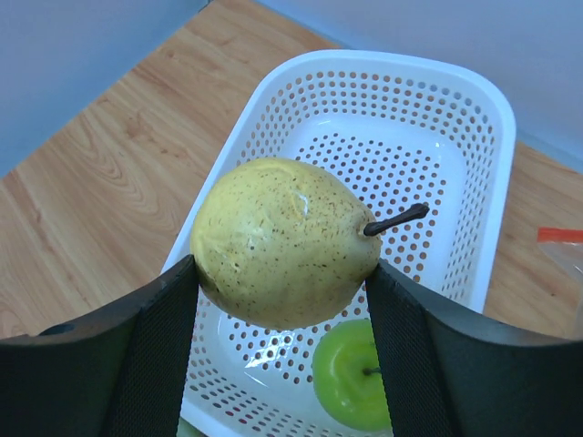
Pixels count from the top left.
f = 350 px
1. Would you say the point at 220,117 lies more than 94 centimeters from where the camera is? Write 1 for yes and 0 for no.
0
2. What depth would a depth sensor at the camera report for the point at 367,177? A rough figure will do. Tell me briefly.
Maybe 39 centimeters.
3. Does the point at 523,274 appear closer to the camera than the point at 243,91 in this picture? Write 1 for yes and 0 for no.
1
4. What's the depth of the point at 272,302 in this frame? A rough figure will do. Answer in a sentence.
I'd estimate 12 centimeters.
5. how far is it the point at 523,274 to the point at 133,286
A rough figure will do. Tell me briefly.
40 centimeters or so.
